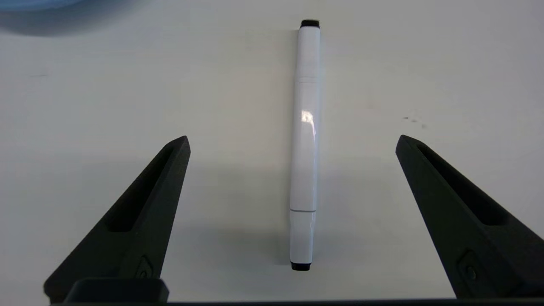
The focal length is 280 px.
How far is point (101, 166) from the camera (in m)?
0.185
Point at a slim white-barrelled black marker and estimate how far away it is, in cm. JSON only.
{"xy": [305, 144], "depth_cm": 17.6}
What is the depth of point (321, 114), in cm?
18.4
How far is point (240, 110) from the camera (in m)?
0.185
